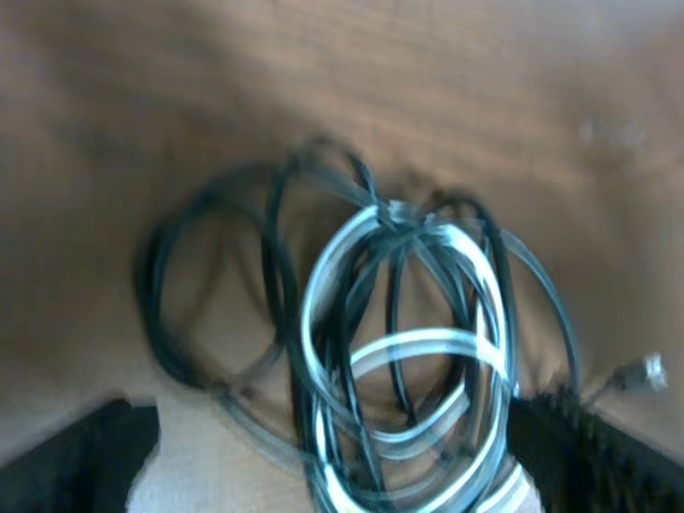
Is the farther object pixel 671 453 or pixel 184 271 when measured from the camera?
pixel 671 453

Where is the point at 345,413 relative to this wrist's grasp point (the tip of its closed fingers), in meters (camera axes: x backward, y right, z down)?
(-0.082, 0.004, 0.026)

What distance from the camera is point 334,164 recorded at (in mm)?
199

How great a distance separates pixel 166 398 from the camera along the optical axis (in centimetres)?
15.2

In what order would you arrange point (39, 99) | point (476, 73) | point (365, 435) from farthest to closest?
point (476, 73), point (365, 435), point (39, 99)

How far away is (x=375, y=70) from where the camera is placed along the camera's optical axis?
0.22 metres

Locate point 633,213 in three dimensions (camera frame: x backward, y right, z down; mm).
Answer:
(-332, 208, -31)

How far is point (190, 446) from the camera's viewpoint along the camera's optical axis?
6.06 inches

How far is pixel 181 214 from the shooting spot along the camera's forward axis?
0.530 feet

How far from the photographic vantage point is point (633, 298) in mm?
318

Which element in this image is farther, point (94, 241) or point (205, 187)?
point (205, 187)

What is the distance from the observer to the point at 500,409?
221mm

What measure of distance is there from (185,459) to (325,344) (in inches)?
2.49

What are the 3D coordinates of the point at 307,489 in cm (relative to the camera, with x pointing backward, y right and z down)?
(-17.4, -1.3, 8.8)

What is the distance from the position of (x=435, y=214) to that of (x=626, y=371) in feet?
0.61

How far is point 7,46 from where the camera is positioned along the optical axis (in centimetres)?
14.0

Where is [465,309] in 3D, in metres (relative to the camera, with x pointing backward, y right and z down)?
(-0.223, 0.059, 0.026)

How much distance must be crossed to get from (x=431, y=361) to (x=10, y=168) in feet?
0.58

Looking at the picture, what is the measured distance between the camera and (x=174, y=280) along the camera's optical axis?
0.518 feet

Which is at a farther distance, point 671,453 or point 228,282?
point 671,453

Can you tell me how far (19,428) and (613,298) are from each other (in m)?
0.32

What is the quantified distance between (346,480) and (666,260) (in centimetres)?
30.9

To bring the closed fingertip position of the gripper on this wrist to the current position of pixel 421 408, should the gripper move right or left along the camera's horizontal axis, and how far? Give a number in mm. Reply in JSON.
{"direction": "right", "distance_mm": 38}

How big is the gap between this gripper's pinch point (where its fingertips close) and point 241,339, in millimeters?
80

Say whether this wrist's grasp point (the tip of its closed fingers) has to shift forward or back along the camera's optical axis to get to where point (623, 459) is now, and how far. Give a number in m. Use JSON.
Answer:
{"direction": "back", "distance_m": 0.030}

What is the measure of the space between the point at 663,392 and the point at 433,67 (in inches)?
10.82

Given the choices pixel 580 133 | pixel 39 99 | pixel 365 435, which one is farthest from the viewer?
pixel 580 133
